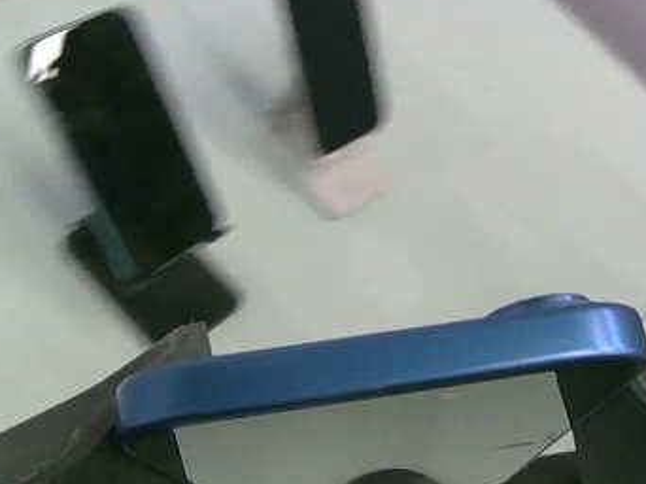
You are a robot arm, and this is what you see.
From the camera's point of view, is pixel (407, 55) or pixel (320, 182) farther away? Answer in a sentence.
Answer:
It's pixel (407, 55).
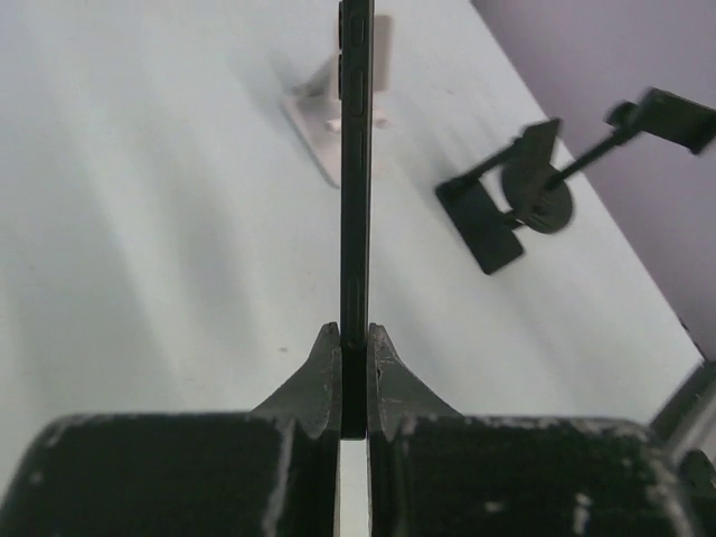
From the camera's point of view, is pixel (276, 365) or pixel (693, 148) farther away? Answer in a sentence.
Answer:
It's pixel (693, 148).
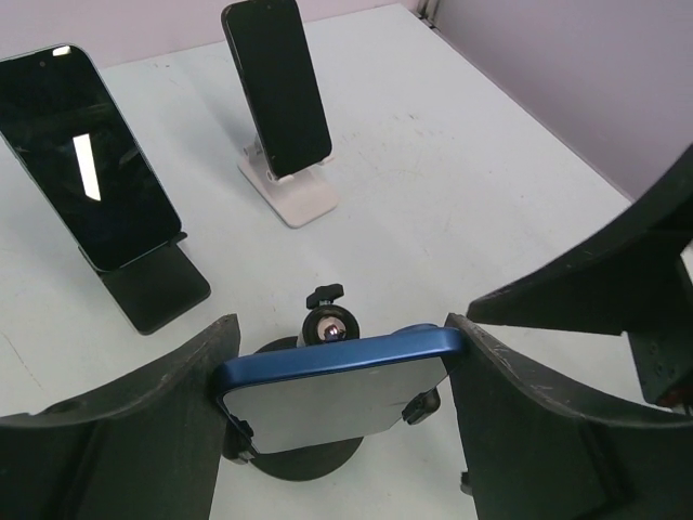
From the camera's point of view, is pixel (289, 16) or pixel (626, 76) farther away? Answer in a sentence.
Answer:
It's pixel (626, 76).
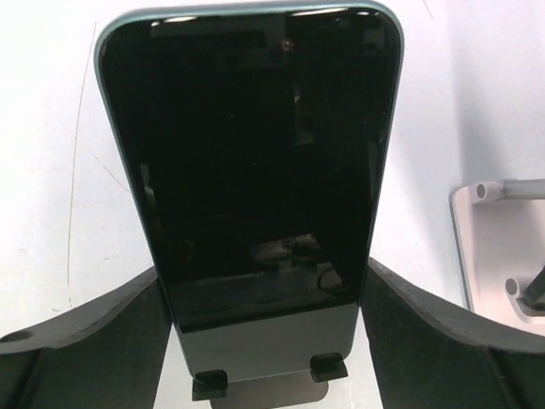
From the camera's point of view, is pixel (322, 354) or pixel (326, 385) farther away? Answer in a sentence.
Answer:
It's pixel (326, 385).
